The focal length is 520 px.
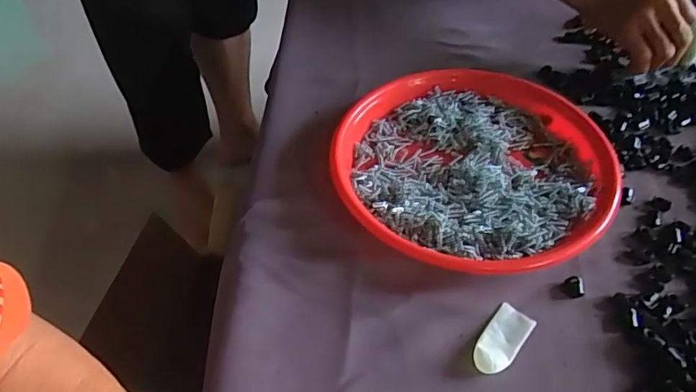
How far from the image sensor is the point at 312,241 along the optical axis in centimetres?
41.9

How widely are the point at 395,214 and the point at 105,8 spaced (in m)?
0.66

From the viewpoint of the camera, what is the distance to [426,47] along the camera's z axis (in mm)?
606

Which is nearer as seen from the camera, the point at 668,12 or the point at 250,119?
the point at 668,12

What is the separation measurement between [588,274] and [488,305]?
8.4 centimetres

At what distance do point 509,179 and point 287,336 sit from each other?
0.23m

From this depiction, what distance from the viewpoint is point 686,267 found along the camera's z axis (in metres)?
0.39

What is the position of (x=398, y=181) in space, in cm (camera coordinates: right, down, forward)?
(4.4, -1.3, 44.9)

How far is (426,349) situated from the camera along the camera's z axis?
360 mm

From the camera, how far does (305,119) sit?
526mm

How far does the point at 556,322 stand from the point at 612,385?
0.170 feet

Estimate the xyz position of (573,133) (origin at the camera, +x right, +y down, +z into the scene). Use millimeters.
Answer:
(206, -57, 472)

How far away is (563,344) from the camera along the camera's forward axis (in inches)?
14.14

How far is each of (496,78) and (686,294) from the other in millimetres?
254

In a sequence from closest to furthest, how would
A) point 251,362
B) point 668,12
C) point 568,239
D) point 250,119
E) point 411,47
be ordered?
1. point 251,362
2. point 568,239
3. point 668,12
4. point 411,47
5. point 250,119

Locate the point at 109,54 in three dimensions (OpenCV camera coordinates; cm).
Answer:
(-40.1, -23.9, 87.1)

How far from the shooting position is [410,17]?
2.147 feet

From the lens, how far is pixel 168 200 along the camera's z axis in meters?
1.21

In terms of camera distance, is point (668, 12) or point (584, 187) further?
point (668, 12)

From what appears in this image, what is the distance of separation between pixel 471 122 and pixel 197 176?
847mm

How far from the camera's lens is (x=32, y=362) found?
27.1cm

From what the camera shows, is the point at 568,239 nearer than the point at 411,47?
Yes

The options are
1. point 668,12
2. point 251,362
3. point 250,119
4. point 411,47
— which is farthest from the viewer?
point 250,119
